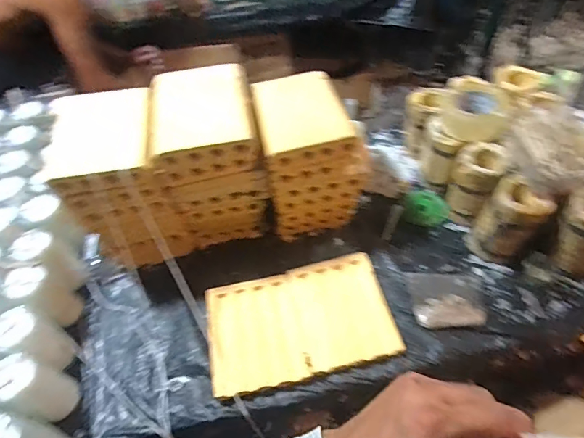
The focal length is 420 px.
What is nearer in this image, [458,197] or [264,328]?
[264,328]

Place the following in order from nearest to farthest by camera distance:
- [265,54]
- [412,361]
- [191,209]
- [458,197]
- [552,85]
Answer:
[412,361] → [191,209] → [458,197] → [552,85] → [265,54]

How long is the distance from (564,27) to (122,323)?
7.905 feet

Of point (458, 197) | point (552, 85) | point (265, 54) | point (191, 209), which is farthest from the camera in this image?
point (265, 54)

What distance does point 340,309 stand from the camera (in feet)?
2.411

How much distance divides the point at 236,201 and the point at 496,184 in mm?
477

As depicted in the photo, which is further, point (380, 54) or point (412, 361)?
point (380, 54)

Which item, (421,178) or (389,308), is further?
(421,178)

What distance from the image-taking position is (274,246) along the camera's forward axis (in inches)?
34.69

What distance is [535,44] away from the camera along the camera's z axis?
210.3 cm

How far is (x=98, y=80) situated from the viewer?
50.79 inches

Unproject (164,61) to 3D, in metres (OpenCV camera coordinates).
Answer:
(-0.465, -0.575, 1.536)

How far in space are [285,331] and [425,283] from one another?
0.276 meters

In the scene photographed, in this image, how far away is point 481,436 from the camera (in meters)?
0.245

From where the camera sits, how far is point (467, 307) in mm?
744

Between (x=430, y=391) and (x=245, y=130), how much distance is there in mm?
506

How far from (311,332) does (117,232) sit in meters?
0.370

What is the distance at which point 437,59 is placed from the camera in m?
2.016

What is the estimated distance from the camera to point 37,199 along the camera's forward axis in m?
0.810

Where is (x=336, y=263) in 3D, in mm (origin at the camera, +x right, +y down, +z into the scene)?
(87, 87, 815)

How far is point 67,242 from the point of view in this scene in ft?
2.629

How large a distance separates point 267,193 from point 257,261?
154 mm

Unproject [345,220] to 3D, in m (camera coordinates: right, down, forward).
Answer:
(0.114, 0.004, 0.881)
